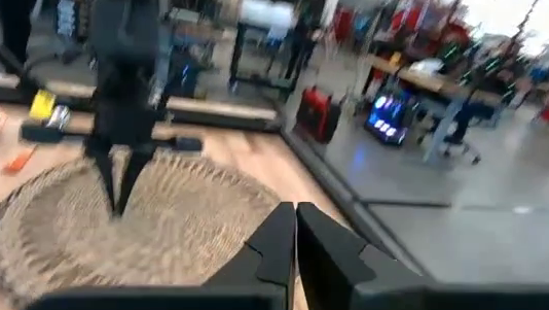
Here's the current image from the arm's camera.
Query: From this vantage point, how far off is the spot at pixel (367, 176) (m)? Leave out the unit.
Result: 2.48
Query: farther from camera: the spot at pixel (398, 43) or the spot at pixel (429, 257)?
Result: spot at pixel (398, 43)
Query: how far is it the spot at pixel (283, 99) to the spot at pixel (429, 257)
[m] Leave out the unit.
Result: 2.00
Query: Can you tell how far the spot at pixel (265, 225) is from the camera (m)? Leave out the unit.
Result: 0.09
Query: The spot at pixel (349, 123) vs the spot at pixel (176, 130), which is nearer the lens?
Result: spot at pixel (176, 130)
